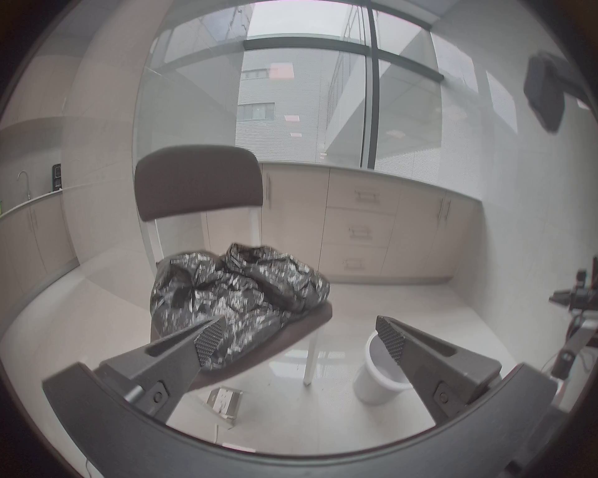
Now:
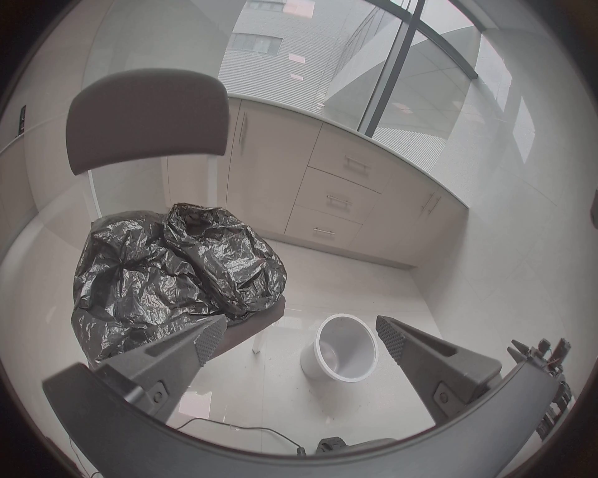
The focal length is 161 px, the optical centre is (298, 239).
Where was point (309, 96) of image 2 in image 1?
[313, 150]
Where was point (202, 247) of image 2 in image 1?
[261, 268]
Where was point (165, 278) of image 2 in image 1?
[233, 293]
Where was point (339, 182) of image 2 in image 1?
[357, 214]
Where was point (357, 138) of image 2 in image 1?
[361, 172]
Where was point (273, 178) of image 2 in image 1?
[299, 223]
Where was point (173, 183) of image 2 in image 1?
[213, 240]
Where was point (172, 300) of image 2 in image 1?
[240, 307]
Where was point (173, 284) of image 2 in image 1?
[240, 296]
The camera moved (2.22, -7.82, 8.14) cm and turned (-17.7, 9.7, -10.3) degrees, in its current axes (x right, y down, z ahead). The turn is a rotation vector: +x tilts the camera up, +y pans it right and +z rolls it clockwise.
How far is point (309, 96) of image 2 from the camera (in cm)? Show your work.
Match in image 1: (313, 150)
Lens distortion: too large to triangulate
Estimated depth ≈ 89.6 cm
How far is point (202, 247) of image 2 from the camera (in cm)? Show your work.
Match in image 1: (261, 268)
Lens distortion: too large to triangulate
Estimated depth ≈ 25.8 cm
